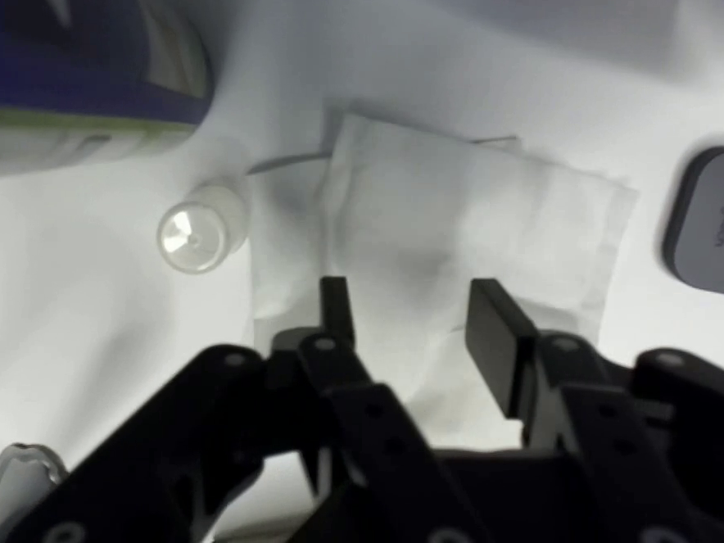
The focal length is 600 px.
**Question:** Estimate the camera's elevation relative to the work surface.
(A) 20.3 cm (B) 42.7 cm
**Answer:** A

